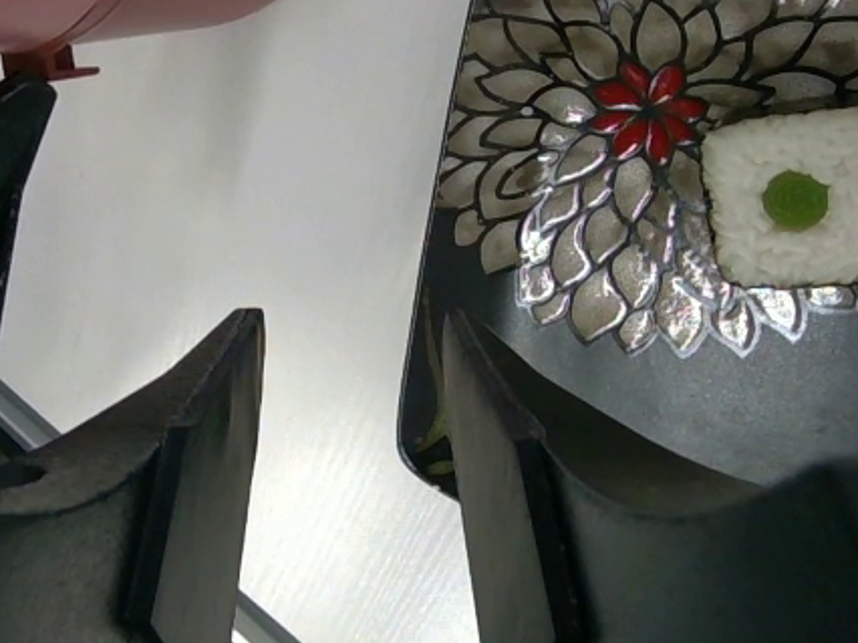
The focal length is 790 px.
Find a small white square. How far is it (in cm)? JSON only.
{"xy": [842, 146], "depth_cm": 17.0}
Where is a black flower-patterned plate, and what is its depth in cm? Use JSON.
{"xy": [641, 13], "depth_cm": 20.2}
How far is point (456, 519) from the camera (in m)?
0.295
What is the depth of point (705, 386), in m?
0.224
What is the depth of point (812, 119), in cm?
17.2
